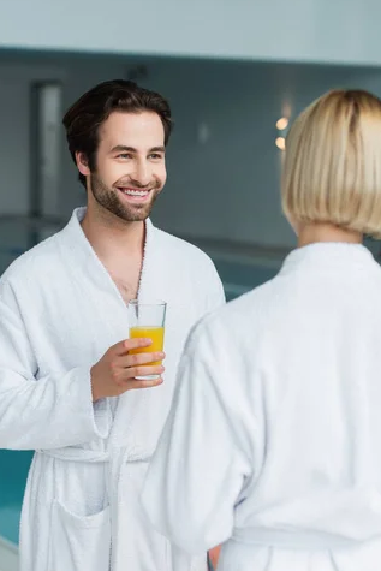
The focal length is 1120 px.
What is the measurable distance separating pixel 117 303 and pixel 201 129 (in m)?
15.1

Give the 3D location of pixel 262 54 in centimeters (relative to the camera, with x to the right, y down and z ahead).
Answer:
(76, -243, 1182)

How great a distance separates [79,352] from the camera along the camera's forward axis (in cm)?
204

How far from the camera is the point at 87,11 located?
34.7ft

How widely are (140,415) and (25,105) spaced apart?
871 inches

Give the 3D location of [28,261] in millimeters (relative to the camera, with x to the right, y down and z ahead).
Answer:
(-299, -44, 2055)

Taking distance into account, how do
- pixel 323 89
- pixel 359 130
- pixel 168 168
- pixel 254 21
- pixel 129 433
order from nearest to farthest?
1. pixel 359 130
2. pixel 129 433
3. pixel 254 21
4. pixel 323 89
5. pixel 168 168

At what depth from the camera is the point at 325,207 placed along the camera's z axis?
1340 millimetres

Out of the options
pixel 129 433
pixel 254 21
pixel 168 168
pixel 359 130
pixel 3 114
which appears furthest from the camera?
pixel 3 114

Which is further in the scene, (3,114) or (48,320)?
(3,114)

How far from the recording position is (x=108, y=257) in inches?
84.0

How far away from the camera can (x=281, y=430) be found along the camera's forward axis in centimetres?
133

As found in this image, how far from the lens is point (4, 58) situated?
1967 centimetres

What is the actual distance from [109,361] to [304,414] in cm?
53

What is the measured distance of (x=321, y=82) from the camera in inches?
583

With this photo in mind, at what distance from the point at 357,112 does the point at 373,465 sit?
1.40 ft

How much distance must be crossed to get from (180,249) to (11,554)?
1.83 meters

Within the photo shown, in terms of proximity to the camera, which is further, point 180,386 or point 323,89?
point 323,89

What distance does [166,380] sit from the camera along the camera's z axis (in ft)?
6.62

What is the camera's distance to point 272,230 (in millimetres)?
15408

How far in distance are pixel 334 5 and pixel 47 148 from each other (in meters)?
12.1

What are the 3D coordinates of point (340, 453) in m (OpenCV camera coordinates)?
(0.18, 0.20, 1.35)

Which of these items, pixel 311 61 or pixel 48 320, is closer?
pixel 48 320
